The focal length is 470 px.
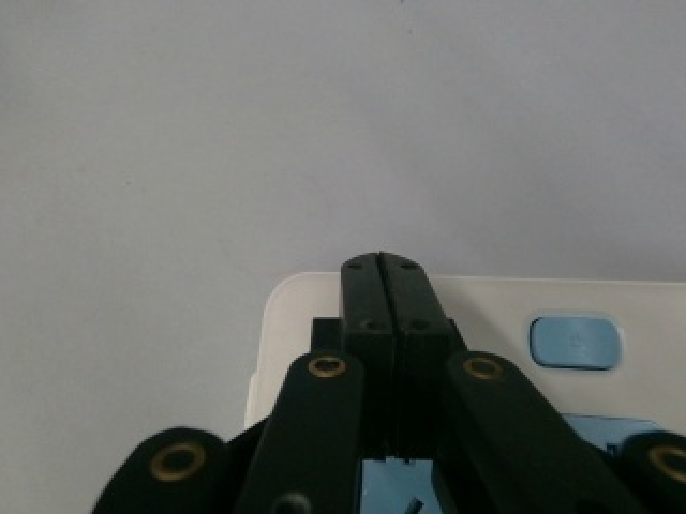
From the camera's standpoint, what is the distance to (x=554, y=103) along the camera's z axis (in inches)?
6.14

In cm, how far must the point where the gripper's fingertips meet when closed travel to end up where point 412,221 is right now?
4.6

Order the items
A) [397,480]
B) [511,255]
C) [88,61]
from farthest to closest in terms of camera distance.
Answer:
[88,61] → [511,255] → [397,480]

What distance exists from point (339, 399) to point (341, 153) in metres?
0.113

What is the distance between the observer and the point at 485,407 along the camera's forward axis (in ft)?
0.207

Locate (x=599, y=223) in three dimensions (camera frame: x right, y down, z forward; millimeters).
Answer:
(77, -10, 141)

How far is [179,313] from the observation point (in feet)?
0.500

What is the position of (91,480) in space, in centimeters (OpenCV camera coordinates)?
(-7.8, 6.9, 14.0)

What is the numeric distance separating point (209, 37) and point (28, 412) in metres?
0.154

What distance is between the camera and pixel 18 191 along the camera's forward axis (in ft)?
0.585

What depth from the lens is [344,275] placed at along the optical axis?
10.6cm

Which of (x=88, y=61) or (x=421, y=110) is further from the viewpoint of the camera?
(x=88, y=61)

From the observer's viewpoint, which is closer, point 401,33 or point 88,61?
point 401,33

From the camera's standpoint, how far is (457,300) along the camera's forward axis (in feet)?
0.364

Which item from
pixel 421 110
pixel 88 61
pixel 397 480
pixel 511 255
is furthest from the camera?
pixel 88 61

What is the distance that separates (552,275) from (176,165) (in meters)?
0.133

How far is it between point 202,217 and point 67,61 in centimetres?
10.5

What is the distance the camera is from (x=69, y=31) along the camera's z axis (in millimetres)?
202

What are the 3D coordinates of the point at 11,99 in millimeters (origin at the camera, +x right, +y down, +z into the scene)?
(-143, -68, 194)

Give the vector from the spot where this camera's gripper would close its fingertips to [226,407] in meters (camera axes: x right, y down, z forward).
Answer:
(-0.041, 0.038, 0.028)

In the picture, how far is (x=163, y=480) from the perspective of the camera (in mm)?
53

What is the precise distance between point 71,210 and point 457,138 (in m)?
0.143

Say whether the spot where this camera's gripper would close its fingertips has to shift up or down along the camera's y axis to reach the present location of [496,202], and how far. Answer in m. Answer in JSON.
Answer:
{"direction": "up", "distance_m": 0.026}

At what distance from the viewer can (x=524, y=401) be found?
64 mm

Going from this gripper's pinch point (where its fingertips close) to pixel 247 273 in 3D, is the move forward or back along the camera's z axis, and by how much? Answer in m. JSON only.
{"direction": "forward", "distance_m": 0.041}

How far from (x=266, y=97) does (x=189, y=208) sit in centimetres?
5.1

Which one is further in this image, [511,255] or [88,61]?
[88,61]
